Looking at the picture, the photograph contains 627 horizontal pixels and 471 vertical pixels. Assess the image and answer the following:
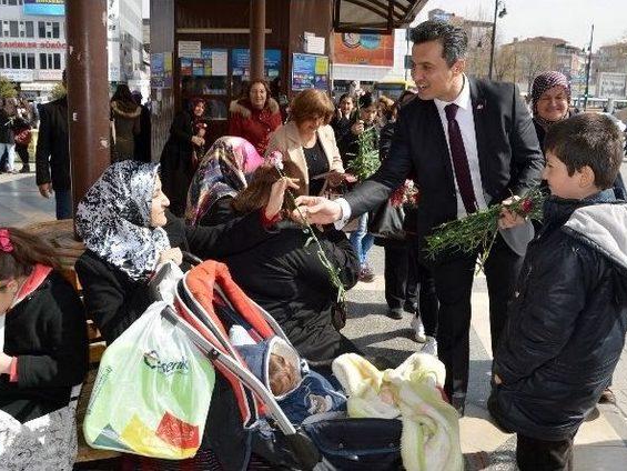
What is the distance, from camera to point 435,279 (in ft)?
11.2

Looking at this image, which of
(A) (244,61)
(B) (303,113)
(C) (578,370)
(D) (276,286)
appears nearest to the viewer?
(C) (578,370)

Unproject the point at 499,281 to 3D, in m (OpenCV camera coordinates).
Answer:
(0.95, 0.24, 3.26)

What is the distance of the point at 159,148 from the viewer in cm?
1138

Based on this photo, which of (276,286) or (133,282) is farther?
(276,286)

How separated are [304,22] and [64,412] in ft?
29.6

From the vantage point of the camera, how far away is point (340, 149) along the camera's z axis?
654 centimetres

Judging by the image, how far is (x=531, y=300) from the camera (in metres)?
2.17

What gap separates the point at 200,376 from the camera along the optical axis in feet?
6.96

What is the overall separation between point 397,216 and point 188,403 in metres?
3.15

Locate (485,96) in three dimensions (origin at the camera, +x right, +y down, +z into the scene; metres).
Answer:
(0.85, -0.69, 3.15)

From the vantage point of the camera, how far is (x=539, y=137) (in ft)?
11.8

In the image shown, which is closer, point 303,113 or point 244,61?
point 303,113

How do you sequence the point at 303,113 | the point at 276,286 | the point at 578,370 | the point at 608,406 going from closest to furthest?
the point at 578,370
the point at 276,286
the point at 608,406
the point at 303,113

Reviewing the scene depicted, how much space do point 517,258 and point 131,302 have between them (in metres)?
1.89

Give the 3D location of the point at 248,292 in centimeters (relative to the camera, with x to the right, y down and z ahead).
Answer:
(-31, 27, 303)

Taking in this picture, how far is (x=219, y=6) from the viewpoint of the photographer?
9.99 meters

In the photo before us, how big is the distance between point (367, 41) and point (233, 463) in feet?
148

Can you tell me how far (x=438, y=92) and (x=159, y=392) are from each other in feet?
6.39

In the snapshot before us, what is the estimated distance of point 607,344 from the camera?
2.16 metres

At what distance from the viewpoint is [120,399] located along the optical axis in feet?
6.70

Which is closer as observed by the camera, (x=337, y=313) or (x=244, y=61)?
(x=337, y=313)

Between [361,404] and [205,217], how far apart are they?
1.47m
